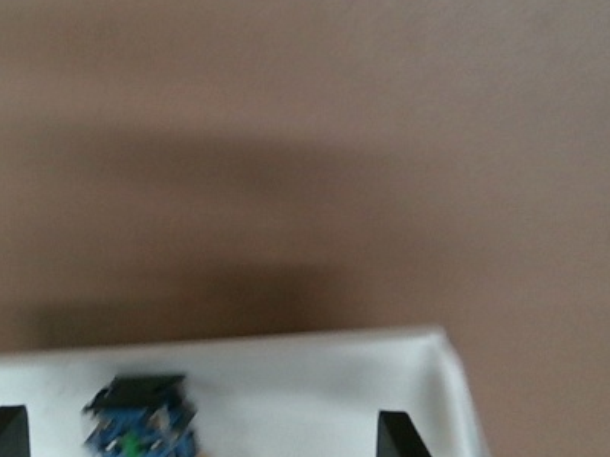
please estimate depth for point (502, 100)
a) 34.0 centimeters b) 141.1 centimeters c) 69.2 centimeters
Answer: a)
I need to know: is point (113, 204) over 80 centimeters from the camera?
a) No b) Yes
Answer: a)
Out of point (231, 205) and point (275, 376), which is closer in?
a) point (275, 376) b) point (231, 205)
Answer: a)
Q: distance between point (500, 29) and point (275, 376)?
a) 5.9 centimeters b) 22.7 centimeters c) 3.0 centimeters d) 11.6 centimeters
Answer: b)
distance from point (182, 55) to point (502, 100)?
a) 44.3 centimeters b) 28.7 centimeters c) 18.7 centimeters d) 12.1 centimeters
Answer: c)
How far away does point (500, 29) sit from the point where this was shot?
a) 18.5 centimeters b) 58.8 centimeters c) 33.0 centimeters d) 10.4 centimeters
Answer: c)
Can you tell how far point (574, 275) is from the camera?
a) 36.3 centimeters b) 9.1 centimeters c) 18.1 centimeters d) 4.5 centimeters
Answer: a)
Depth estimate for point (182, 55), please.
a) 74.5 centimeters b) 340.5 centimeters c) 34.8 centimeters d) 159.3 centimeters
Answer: c)
